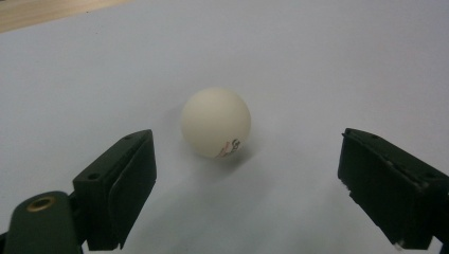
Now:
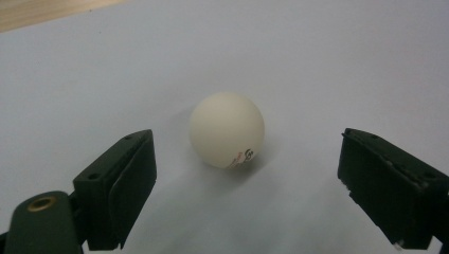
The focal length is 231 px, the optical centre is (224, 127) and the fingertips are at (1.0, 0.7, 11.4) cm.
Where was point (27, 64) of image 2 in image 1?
[25, 63]
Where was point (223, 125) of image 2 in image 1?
[212, 118]
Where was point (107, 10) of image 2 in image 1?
[104, 11]
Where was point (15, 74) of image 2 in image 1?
[14, 73]
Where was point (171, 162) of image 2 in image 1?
[165, 156]
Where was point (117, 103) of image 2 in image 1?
[114, 101]
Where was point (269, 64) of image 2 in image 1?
[260, 63]
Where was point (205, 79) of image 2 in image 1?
[199, 78]
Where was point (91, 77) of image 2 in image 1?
[89, 76]
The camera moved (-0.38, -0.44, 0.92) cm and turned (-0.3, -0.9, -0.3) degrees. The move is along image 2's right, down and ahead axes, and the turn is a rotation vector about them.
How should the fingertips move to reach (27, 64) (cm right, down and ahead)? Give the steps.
Same point in image 1: (25, 63)
Lens distortion: small
With the camera's turn undone = (25, 63) rotated by (0.3, 0.9, 0.3) degrees = (31, 62)
Disparity in x = 31 - 27 = 4 px, too small to triangulate
Depth ≈ 16.7 cm
Right of the camera ≈ -14.5 cm
Down from the camera ≈ -4.6 cm
Offset = (right, down, depth) - fingertips = (-14.5, -4.6, 16.7) - (1.0, 0.7, 11.4) = (-15.5, -5.3, 5.3) cm
Between the fingers? no
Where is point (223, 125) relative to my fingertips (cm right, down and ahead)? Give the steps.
Same point in image 1: (212, 118)
Lens distortion: small
With the camera's turn undone = (212, 118) rotated by (0.3, 0.9, 0.3) degrees = (216, 117)
Disparity in y = 117 - 125 = -8 px, too small to triangulate
Depth ≈ 10.8 cm
Right of the camera = (x - centre x) · depth / focal length = (223 - 224) · 10.8 / 231 = 0.0 cm
Down from the camera = (y - centre y) · depth / focal length = (125 - 127) · 10.8 / 231 = -0.1 cm
Offset = (right, down, depth) - fingertips = (0.0, -0.1, 10.8) - (1.0, 0.7, 11.4) = (-1.0, -0.8, -0.6) cm
Between the fingers? yes
